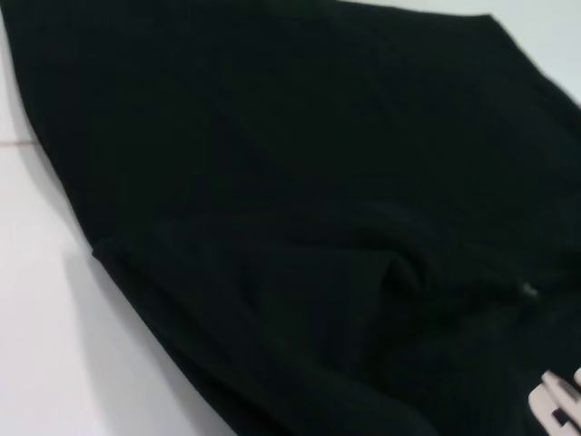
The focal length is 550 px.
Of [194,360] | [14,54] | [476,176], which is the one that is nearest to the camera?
[194,360]

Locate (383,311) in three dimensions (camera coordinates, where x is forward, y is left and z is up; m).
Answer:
(0.294, -0.053, -0.048)

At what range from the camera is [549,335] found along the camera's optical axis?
329 millimetres

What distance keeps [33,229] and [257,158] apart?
13.9 centimetres

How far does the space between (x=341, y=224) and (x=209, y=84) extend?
5.46 inches

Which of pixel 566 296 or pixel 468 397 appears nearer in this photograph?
pixel 468 397

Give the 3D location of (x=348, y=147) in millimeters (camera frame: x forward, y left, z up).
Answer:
(389, -45, 52)

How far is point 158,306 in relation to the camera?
0.250 metres

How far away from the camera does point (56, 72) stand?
0.336m

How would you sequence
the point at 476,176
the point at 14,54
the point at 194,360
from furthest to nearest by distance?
1. the point at 476,176
2. the point at 14,54
3. the point at 194,360

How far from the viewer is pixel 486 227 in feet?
1.253

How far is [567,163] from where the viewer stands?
469mm

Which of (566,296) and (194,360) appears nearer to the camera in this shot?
(194,360)

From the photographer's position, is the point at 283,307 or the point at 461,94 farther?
the point at 461,94

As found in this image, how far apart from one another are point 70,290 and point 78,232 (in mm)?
34

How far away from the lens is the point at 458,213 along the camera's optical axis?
38.2 centimetres

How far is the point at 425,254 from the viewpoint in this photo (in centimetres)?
32.4

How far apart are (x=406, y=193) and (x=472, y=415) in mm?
156

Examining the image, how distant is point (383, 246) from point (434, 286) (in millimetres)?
36

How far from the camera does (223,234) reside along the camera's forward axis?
11.37 inches

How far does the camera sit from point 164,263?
25.9cm

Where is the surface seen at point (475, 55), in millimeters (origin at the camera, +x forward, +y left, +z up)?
(548, -187, 162)

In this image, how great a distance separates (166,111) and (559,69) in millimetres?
485
